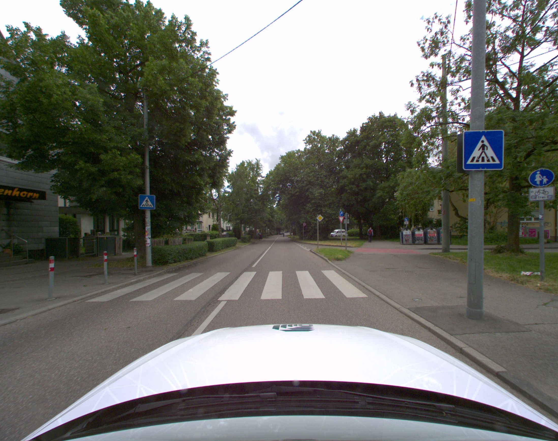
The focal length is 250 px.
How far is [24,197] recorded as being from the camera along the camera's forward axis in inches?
445

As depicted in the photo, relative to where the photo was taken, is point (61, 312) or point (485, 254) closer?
point (61, 312)

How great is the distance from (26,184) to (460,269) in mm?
19524

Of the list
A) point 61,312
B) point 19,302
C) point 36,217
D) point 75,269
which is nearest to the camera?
point 61,312

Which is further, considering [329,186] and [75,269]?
[329,186]

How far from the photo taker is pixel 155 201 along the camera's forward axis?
1080 centimetres

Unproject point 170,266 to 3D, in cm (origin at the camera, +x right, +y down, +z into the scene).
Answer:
(-485, 207, 1130)

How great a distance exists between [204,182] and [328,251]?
8295 mm

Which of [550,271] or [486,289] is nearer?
[486,289]

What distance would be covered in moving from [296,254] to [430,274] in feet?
31.4

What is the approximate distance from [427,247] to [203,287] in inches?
821

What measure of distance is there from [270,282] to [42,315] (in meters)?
5.03

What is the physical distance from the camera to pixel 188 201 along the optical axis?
16.0 metres

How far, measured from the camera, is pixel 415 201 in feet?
49.0

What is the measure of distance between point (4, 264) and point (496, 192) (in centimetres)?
2134

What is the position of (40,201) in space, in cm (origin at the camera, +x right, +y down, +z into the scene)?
(-1222, -95, 1334)

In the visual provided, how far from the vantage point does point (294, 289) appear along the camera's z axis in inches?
259

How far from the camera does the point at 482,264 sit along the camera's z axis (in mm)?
8582

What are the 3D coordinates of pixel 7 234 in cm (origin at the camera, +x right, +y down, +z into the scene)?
(-1230, 63, 1177)

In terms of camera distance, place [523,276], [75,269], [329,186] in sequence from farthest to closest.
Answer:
1. [329,186]
2. [75,269]
3. [523,276]

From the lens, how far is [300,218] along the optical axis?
4066cm

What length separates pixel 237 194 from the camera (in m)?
28.2

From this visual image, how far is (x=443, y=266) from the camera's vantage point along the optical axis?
9.39m
